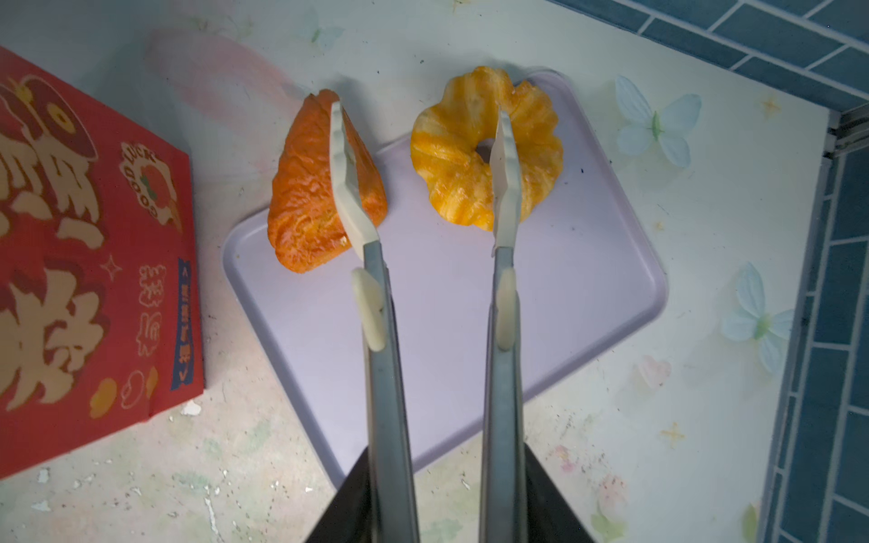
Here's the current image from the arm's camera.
To get to the red-brown croissant near x=315, y=187, must the lilac tray near x=470, y=291 move right or left in the picture?
Answer: left
Answer up or down. In the frame, which way is the lilac tray near x=470, y=291 from the red-brown croissant near x=315, y=187?
Answer: down
If the gripper travels 10 centimetres the way it's pointing, do its fingertips pass the point level with the lilac tray near x=470, y=291? (Y/N)
Answer: N.
Is the gripper's fingertip position short of the red-brown croissant near x=315, y=187 after moving 29 centimetres forward? (Y/N)
Answer: N.
